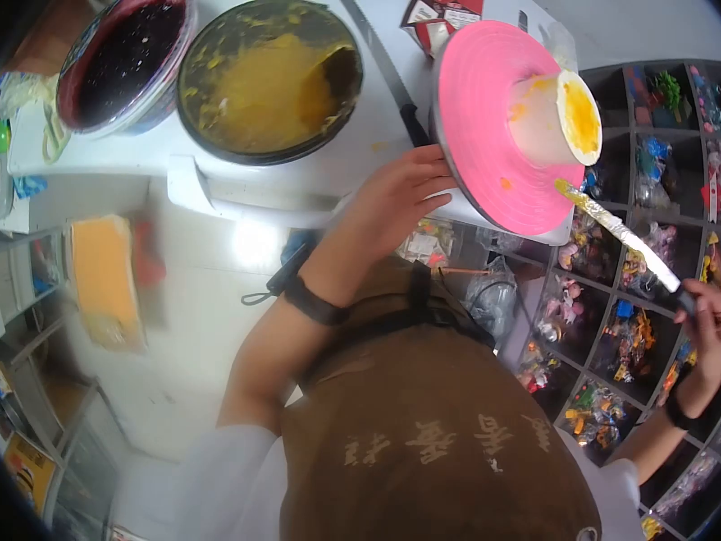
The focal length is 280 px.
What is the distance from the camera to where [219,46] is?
6.14 inches

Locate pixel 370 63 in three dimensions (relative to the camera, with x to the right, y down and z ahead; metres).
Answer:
(0.011, -0.297, 0.318)

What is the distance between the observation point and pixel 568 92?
18.2cm

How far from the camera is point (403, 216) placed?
29.1cm

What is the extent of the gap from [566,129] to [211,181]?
0.45 meters

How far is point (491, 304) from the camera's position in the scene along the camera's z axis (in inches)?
42.44

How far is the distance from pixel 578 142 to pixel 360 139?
278mm

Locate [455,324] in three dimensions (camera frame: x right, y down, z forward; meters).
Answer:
(0.120, 0.070, 0.335)

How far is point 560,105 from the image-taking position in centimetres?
18.2

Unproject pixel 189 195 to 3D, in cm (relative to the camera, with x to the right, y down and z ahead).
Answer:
(-22.9, -9.7, 30.8)

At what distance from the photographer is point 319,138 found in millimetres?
202

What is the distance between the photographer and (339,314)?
0.911 feet

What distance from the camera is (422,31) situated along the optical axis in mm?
283

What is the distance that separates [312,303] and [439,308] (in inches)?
6.98

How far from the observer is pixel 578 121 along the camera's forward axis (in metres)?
0.20
